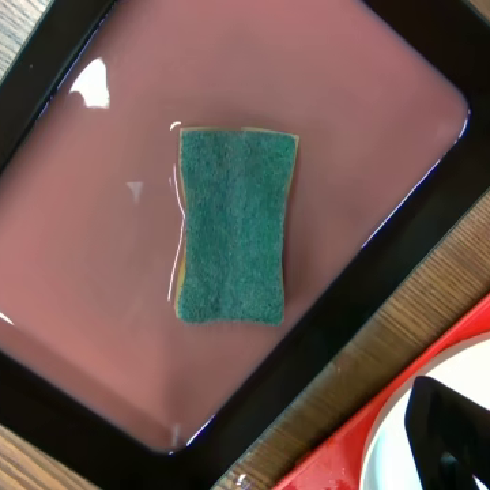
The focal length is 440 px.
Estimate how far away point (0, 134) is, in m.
0.201
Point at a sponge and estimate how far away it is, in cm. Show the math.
Pixel: (234, 161)
Edge pixels: (233, 320), (239, 130)
Size in the image = sqrt((239 - 233)^2 + (320 - 130)^2) = 190 px
True size ≈ 9.0 cm
Depth = focal length * true size / size in the image = 440 * 9.0 / 190 = 20.8 cm
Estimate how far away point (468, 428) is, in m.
0.076
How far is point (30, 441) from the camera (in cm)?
21.7
